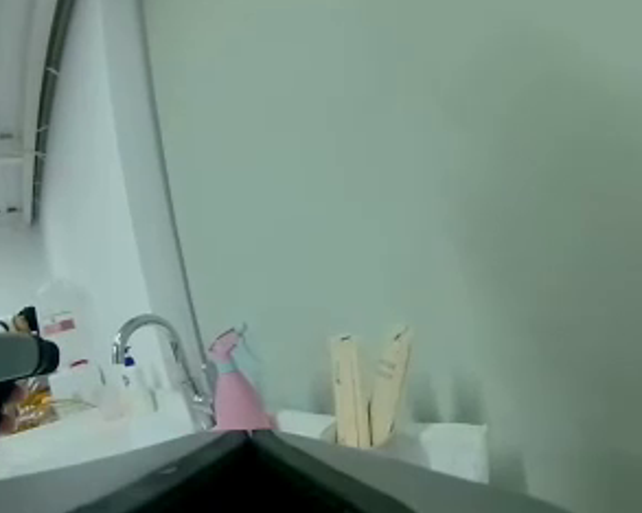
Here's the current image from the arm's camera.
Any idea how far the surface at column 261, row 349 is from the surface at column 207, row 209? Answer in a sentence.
My estimate is 0.406 m.
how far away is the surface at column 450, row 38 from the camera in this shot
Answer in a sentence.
It's 0.433 m away.
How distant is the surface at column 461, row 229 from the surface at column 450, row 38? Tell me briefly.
Approximately 0.278 m.
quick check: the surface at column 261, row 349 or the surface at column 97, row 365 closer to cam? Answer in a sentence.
That would be the surface at column 261, row 349.
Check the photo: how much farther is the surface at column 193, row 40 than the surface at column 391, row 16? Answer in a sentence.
It's 0.338 m deeper.
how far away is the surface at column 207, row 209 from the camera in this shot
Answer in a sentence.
I'd say 0.860 m.
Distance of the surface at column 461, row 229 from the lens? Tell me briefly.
About 0.468 m from the camera.
